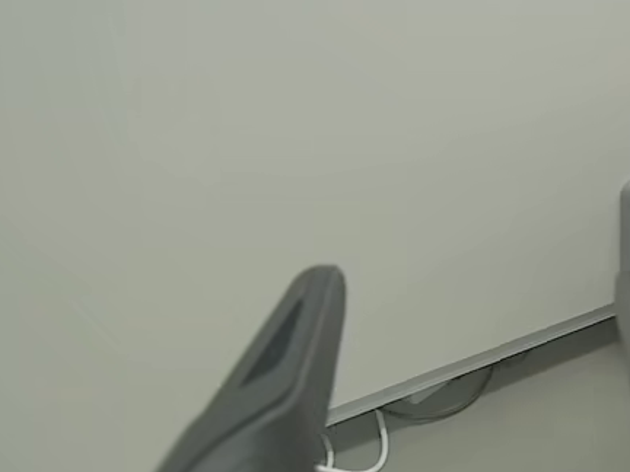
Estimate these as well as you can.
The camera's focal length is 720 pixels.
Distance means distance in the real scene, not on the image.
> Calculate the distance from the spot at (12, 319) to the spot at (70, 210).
10.6cm
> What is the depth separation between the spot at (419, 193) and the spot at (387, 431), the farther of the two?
14.0cm
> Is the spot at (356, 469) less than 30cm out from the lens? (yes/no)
no
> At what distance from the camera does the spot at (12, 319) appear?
66.1cm
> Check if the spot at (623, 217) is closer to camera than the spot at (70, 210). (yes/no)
no
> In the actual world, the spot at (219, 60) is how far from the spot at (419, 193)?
22.0cm
